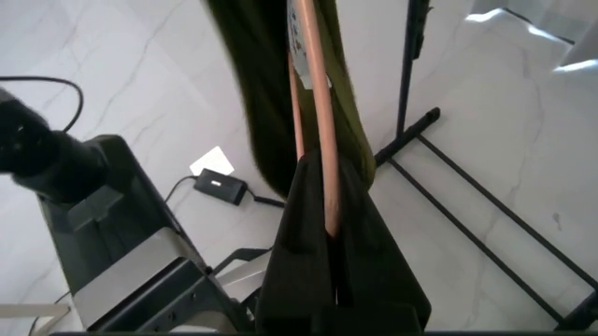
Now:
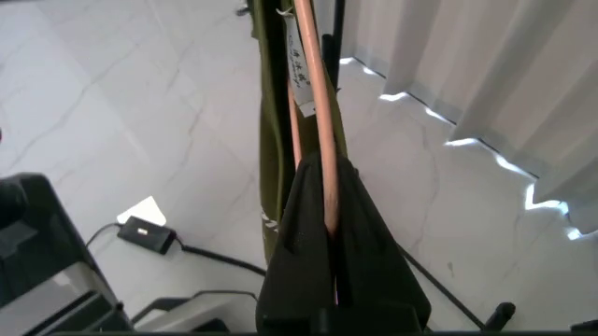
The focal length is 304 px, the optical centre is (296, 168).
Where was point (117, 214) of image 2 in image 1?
[189, 164]
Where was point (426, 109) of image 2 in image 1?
[529, 28]
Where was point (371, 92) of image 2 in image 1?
[457, 13]
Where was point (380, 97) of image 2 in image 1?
[467, 18]
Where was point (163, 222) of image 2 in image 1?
[231, 171]
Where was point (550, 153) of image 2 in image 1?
out of view
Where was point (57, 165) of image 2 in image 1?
[134, 122]
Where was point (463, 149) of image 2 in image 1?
[581, 74]
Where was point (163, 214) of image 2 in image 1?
[231, 163]
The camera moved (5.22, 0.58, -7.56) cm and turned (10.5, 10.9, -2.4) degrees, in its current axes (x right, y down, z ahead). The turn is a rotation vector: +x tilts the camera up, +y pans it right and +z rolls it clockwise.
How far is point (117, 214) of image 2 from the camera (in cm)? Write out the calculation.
Same point in image 1: (189, 164)
Lens distortion: small
Corrected for the turn = (189, 164) rotated by (-10.5, -10.9, 2.4) degrees = (115, 216)
Disparity in x = 115 − 117 = -2 px, too small to triangulate
Depth by eye ≈ 126.3 cm
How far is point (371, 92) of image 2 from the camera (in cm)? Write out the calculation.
Same point in image 1: (457, 13)
Lens distortion: small
Corrected for the turn = (457, 13) rotated by (-10.5, -10.9, 2.4) degrees = (385, 91)
Disparity in x = 385 − 371 = 14 px
Pixels from centre = 385 − 296 = 89 px
Depth = (focal length × move right − pixels from centre × move ahead) / disparity = (304 × 5.22 − 89 × (-7.56)) / 14 = (1586.88 − (-672.84)) / 14 = 2259.72 / 14 = 161.4 cm
